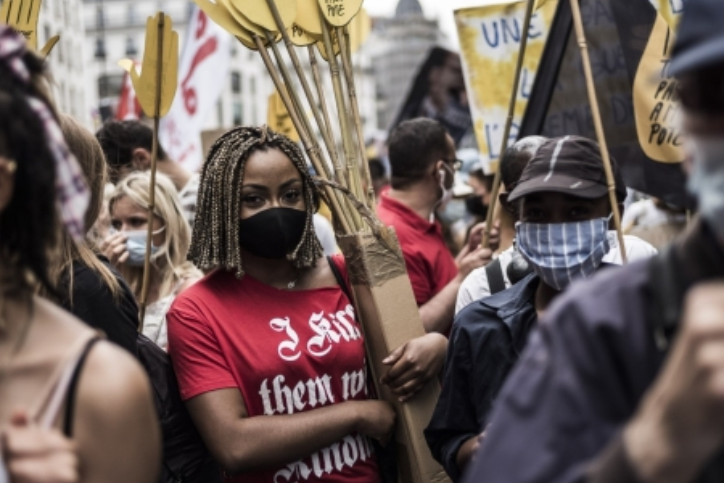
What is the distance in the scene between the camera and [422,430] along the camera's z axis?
3269 mm

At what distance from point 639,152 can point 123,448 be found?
3047mm

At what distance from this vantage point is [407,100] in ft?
29.9

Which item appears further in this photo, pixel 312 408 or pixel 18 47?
pixel 312 408

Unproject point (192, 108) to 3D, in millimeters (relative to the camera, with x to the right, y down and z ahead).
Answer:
(-1278, -1000, 8092)

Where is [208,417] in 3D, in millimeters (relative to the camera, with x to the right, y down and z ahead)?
(-447, 512, 3120)

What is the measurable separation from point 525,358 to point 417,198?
146 inches

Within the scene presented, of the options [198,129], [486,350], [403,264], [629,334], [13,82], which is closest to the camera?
[629,334]

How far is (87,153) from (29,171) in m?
1.34

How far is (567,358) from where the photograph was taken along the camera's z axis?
1436 mm

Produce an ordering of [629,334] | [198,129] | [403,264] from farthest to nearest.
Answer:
1. [198,129]
2. [403,264]
3. [629,334]

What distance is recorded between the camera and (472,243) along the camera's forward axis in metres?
4.63

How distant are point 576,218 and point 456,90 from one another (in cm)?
618

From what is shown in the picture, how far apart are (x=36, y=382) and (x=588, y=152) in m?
1.81

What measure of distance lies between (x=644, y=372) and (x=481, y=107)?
4847mm

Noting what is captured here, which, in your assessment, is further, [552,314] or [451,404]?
[451,404]

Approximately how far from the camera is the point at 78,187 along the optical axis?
1.95 meters

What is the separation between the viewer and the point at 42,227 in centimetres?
191

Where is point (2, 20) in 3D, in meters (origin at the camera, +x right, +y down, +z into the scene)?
(-1.39, -0.85, 4.15)

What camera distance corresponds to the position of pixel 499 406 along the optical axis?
1.51 meters

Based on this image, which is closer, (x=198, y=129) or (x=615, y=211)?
(x=615, y=211)

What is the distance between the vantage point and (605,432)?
1.41 meters

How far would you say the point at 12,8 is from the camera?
4080 millimetres
